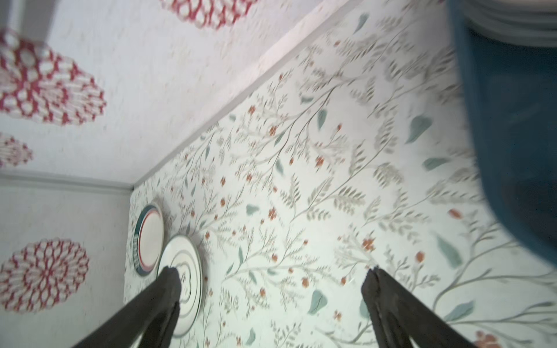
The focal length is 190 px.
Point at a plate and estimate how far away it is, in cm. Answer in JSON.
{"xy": [180, 255], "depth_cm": 43.2}
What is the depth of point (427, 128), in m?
0.208
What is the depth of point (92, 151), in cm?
53.2
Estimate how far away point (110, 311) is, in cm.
60.9
